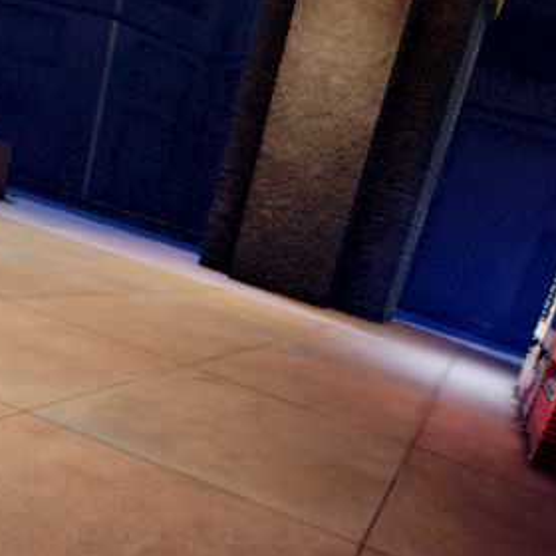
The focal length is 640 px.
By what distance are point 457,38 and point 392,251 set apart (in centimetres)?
284

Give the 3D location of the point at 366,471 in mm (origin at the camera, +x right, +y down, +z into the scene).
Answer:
(445, 975, 3025)

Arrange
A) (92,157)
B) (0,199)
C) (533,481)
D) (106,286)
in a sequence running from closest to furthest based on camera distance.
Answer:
1. (533,481)
2. (106,286)
3. (0,199)
4. (92,157)

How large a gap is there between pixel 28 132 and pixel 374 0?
18.4 metres

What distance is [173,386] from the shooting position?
3.62m

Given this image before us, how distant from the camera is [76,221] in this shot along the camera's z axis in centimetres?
1180

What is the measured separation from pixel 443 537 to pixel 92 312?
10.9 feet

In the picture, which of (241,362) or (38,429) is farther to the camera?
(241,362)

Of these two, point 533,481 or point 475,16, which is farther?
point 475,16

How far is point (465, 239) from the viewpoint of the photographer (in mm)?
19624

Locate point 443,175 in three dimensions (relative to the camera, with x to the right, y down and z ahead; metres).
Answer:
(5.15, -2.93, 20.13)

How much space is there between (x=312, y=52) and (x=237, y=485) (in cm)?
772

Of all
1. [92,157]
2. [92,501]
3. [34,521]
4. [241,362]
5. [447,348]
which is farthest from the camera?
[92,157]

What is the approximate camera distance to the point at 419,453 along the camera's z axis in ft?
11.6

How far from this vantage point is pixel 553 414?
387 centimetres

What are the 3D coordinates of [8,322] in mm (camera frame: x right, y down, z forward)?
(-1638, 314, 4040)

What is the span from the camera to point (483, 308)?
19.4 meters

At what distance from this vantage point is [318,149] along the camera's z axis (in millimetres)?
9177

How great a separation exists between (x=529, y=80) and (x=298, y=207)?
1263cm

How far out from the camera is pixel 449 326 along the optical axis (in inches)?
652

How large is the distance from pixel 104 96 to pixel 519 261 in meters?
14.8

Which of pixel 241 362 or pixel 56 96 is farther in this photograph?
pixel 56 96

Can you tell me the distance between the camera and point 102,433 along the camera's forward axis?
105 inches
